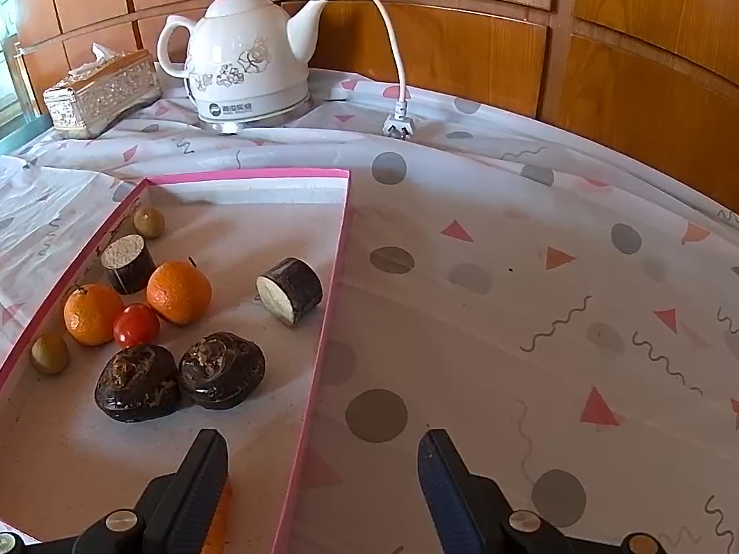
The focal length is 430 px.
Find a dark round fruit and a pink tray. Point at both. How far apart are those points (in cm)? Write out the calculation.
Dark round fruit: pixel (224, 366), depth ≈ 20.3 cm
Pink tray: pixel (42, 461), depth ≈ 19.5 cm
Gap across the image ≈ 12.4 cm
Depth gap = 20.3 - 19.5 = 0.8 cm
Distance = √(gap across the image² + depth gap²) = √(12.4² + 0.8²) = 12.4 cm
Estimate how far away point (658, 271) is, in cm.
27.8
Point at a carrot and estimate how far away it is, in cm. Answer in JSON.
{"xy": [216, 548], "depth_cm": 15.5}
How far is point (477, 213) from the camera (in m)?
0.329
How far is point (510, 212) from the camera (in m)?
0.328
